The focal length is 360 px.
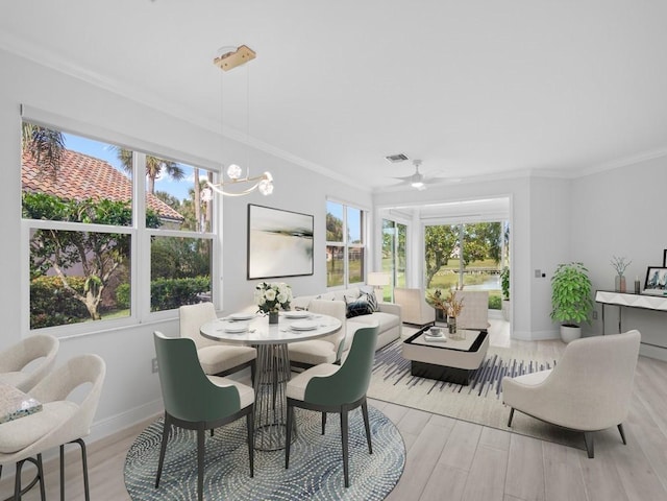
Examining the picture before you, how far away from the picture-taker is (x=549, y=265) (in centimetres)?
580

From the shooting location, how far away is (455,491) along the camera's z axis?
2.11m

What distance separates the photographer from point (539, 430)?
2811 millimetres

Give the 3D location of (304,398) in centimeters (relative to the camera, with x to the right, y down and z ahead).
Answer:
(-18, 95, 228)

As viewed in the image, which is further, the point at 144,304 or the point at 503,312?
the point at 503,312

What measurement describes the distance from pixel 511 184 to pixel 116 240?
5678 millimetres

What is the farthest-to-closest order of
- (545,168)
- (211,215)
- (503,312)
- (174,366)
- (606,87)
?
(503,312)
(545,168)
(211,215)
(606,87)
(174,366)

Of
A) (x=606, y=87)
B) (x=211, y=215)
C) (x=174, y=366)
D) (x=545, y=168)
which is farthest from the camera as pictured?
(x=545, y=168)

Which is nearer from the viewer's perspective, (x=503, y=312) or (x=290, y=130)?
(x=290, y=130)

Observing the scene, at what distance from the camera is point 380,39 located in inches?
89.8

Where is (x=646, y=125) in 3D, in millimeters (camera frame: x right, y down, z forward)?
(3364, -1338, 3820)

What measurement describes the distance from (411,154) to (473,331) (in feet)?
8.12

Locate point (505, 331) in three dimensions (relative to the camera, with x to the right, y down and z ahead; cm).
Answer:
(317, 148, 654)

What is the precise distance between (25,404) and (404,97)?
321 centimetres

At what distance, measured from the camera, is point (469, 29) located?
7.14 ft

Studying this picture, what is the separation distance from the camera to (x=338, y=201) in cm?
592

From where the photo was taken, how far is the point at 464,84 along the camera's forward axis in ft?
9.41

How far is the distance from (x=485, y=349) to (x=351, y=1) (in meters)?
3.74

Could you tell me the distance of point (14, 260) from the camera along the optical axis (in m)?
2.33

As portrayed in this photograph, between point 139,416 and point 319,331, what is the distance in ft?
5.98

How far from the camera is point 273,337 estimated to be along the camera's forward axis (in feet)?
7.79

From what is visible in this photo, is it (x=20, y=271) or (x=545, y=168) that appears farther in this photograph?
(x=545, y=168)

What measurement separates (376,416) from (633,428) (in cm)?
204
